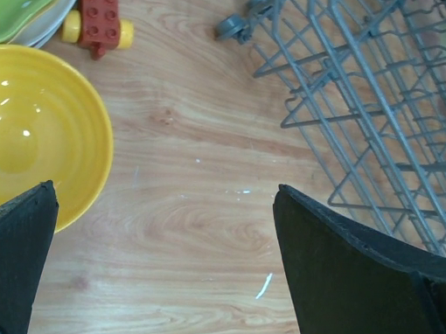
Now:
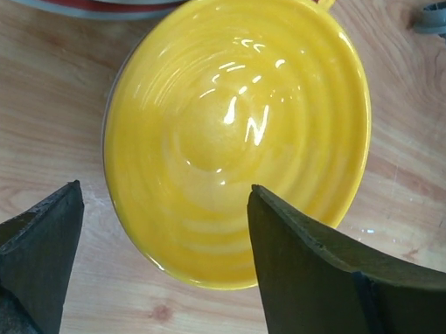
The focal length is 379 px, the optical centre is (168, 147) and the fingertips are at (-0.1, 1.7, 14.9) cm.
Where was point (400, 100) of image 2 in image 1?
[230, 89]
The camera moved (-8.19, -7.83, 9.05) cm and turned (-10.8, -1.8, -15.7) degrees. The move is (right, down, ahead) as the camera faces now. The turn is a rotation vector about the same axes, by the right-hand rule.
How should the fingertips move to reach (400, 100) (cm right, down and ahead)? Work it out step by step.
Match in image 1: (230, 89)
Lens distortion: small
With the camera's turn undone = (230, 89) rotated by (10.8, 1.8, 15.7) degrees = (269, 35)
Disparity in x = 269 - 400 = -131 px
Pixels from centre = 269 - 168 = 101 px
Depth = (focal length * move right - pixels from centre * move ahead) / disparity = (379 * (-8.19) - 101 * 9.05) / (-131) = (-3104.01 - 914.05) / (-131) = -4018.06 / (-131) = 30.7 cm
Right of the camera ~ 19.0 cm
Down from the camera ~ -3.8 cm
From the fingertips = (right, down, depth) - fingertips = (19.0, -3.8, 30.7) - (-0.1, 1.7, 14.9) = (19.1, -5.5, 15.8) cm
Between the fingers? no
